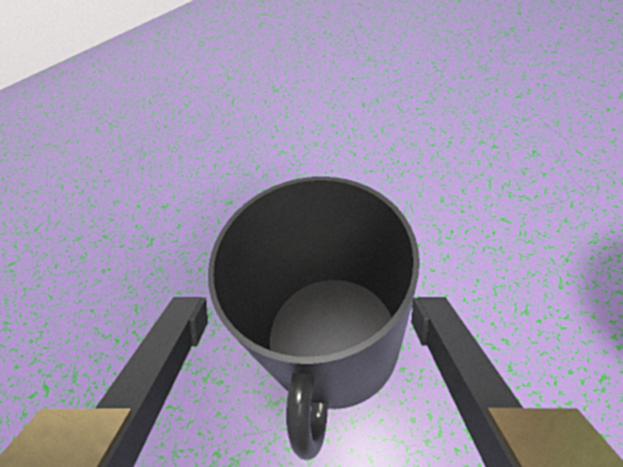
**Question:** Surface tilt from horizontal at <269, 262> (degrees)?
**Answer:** 88

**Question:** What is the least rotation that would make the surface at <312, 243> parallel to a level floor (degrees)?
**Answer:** 88

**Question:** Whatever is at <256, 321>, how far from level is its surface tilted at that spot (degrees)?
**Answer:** 88

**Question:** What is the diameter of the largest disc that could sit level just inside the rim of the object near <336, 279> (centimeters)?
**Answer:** 9

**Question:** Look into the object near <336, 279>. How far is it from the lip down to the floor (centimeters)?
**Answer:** 11

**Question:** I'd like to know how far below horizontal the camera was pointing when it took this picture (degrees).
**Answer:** 56

